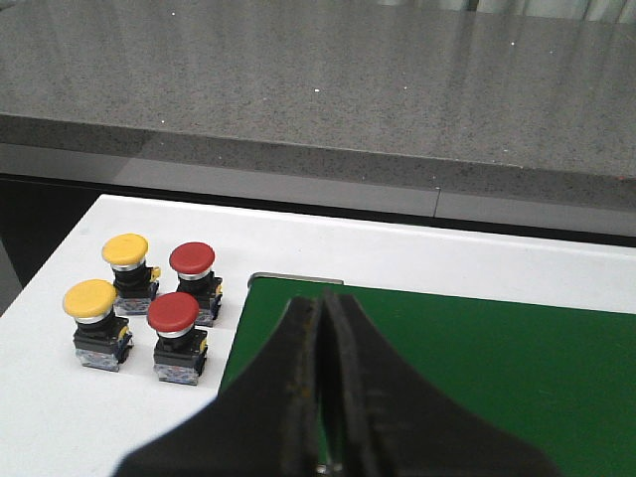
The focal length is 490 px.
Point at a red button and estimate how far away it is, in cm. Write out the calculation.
Location: (173, 312)
Opposite edges: (148, 312), (198, 312)
Size in pixels = 198 − 148 = 50 px
True size ≈ 3.6 cm
Distance from the camera = focal length × true size / size in pixels = 490 × 3.6 / 50 = 35.3 cm
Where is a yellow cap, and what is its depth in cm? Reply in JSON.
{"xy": [126, 248], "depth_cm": 42.3}
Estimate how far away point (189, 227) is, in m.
0.568
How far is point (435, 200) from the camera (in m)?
0.567
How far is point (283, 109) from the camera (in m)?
0.605
